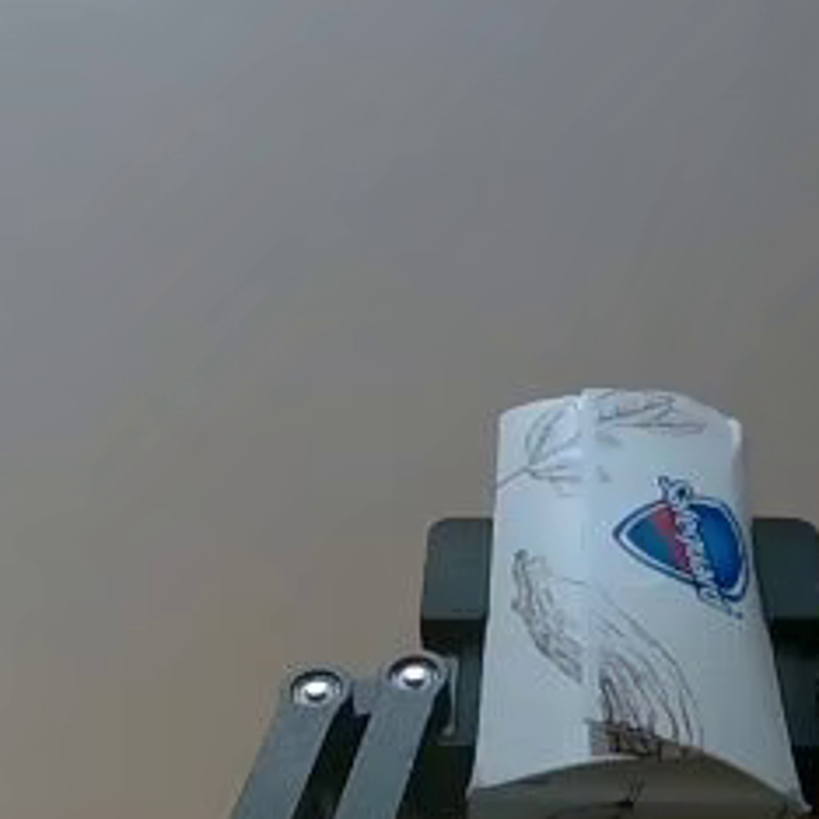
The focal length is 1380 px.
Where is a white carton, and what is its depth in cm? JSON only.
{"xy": [624, 631], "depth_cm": 14.9}
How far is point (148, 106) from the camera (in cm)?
45.0
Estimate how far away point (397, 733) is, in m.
0.141
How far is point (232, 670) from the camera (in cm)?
46.2
